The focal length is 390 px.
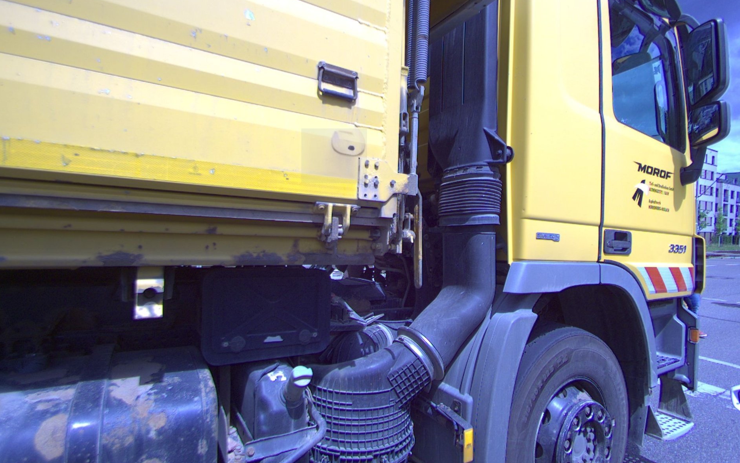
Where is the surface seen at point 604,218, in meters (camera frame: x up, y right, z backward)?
(0.06, 1.14, -1.86)

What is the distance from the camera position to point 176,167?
126 cm

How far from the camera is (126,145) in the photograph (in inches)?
46.1

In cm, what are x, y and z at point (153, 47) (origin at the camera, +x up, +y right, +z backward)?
(55, -67, -121)

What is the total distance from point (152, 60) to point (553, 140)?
4.87 ft

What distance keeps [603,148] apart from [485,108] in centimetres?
73

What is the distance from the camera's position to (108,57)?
1.15m

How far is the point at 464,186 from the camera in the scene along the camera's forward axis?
66.7 inches

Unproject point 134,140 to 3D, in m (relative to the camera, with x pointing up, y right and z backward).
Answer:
(0.26, -0.71, -1.18)

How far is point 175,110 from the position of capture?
4.12 feet

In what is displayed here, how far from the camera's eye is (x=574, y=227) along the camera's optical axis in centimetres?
161

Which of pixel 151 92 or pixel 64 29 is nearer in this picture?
pixel 64 29

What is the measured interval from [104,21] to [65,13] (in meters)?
0.09

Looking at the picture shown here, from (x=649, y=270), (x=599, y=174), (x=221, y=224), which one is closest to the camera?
(x=221, y=224)

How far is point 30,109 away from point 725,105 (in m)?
2.92

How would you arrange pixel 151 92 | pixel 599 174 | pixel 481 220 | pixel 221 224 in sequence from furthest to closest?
pixel 599 174 > pixel 481 220 > pixel 151 92 > pixel 221 224

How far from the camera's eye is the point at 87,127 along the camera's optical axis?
110 centimetres

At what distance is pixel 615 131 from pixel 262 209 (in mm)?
1789

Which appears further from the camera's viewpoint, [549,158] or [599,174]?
[599,174]

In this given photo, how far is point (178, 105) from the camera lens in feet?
4.14

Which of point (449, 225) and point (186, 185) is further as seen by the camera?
point (449, 225)

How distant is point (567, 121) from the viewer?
157cm

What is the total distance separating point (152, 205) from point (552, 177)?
1492 mm
